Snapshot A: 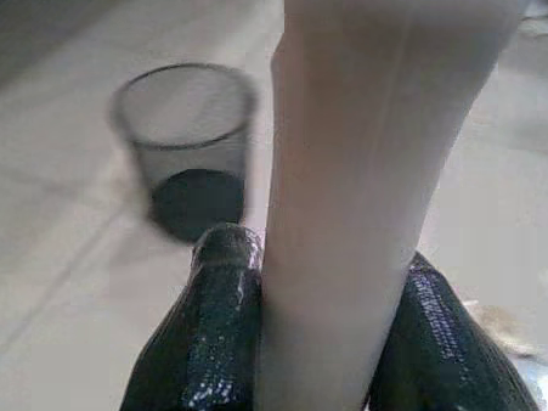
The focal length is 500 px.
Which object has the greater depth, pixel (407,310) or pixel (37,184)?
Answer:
Pixel (37,184)
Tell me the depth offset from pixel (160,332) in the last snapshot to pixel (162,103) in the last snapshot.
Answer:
31.3 inches
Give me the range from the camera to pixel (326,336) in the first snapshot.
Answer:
2.6 inches
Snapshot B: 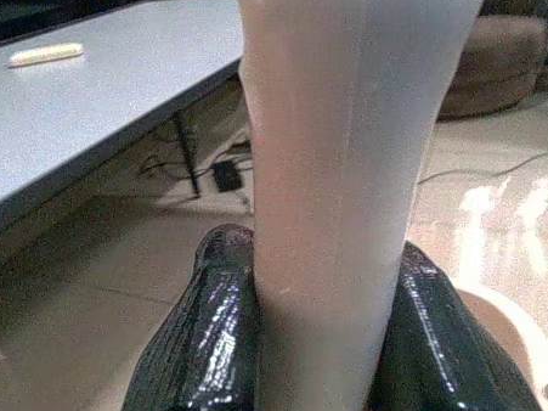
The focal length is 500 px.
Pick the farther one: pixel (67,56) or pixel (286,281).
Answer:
Pixel (67,56)
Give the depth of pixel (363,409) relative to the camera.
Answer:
3.3 inches
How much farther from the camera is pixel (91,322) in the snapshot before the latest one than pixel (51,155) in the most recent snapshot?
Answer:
12.5 inches
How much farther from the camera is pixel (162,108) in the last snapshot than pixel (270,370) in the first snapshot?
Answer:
19.1 inches
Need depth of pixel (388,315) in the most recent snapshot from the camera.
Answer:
2.9 inches
